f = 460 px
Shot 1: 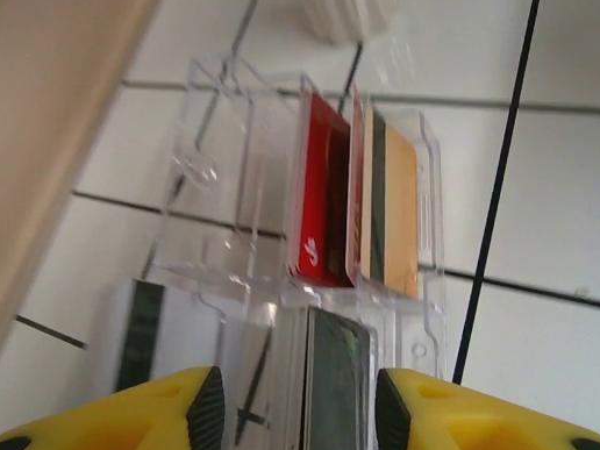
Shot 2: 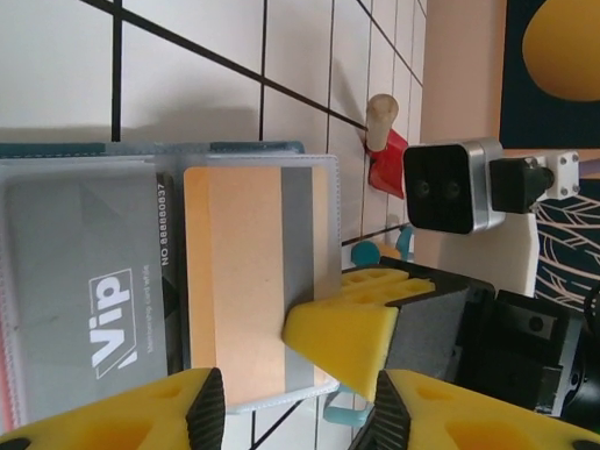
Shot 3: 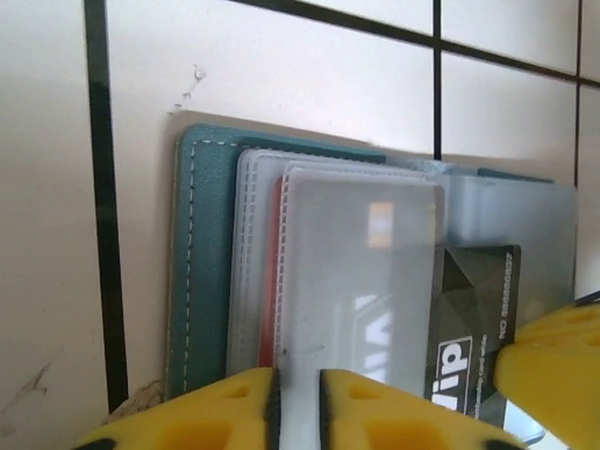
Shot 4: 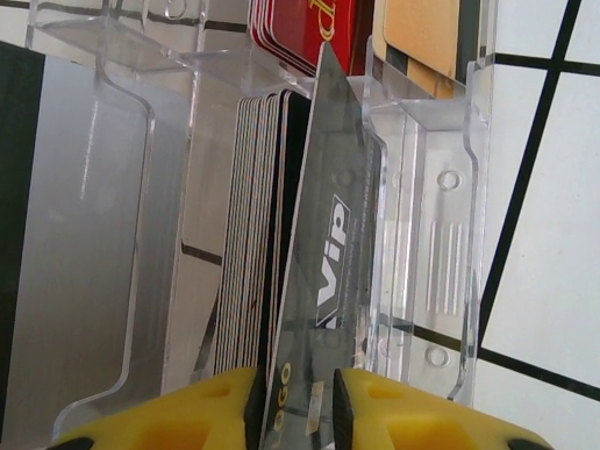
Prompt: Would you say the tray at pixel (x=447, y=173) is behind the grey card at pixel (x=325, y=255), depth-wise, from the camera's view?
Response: Yes

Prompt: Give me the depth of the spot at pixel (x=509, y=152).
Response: Approx. 156 mm

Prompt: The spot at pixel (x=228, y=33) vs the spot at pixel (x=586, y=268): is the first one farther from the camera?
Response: Yes

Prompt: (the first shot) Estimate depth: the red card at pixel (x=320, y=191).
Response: Approx. 198 mm

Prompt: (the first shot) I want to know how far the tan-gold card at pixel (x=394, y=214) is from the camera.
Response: Approx. 221 mm

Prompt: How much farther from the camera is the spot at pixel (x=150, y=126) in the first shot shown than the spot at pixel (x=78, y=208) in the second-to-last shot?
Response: 266 mm

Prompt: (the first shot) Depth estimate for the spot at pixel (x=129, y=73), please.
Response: Approx. 379 mm

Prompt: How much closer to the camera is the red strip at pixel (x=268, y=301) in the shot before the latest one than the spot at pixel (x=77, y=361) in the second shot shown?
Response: 32 mm

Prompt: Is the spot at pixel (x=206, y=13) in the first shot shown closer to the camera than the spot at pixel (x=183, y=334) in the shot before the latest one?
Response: No

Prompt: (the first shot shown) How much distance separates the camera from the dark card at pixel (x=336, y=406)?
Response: Approx. 169 mm

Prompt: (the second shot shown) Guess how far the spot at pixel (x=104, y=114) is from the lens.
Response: Approx. 145 mm

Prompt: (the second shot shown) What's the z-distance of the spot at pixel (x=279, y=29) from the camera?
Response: Approx. 250 mm

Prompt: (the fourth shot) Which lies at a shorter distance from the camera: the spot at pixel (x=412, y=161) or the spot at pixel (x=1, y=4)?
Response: The spot at pixel (x=412, y=161)

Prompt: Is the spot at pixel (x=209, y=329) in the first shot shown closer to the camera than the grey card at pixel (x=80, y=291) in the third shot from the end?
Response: No

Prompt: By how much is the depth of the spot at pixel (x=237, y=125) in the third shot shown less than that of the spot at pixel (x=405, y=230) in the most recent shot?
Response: 63 mm

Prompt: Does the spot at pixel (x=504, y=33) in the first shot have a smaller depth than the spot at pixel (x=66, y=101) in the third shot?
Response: No

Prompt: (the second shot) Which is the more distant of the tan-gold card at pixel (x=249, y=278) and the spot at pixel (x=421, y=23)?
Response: The spot at pixel (x=421, y=23)

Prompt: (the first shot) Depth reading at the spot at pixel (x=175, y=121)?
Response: Approx. 341 mm

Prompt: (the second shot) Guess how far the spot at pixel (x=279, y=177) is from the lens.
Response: Approx. 165 mm

